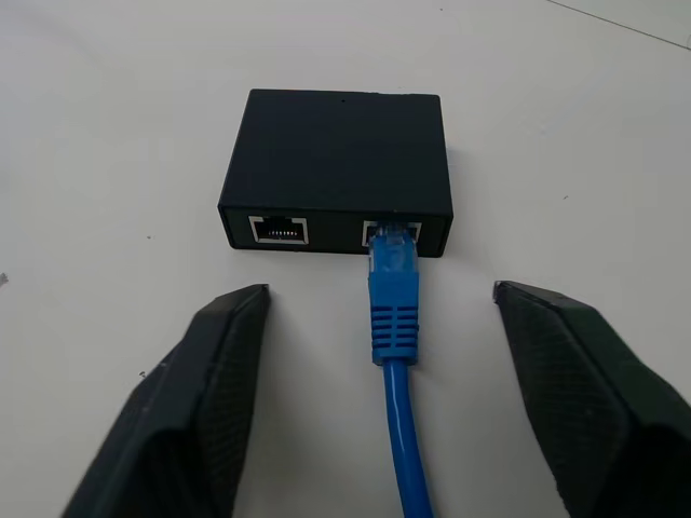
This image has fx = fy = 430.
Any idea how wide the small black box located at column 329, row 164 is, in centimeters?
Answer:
roughly 5.4 centimeters
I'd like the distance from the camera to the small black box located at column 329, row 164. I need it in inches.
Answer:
roughly 4.2 inches
